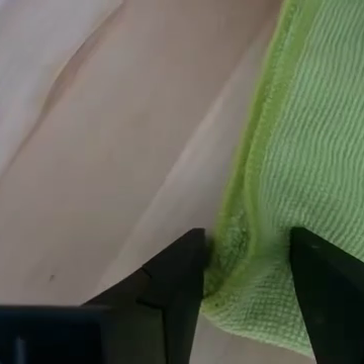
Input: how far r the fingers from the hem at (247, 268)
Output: 1.0 centimetres.
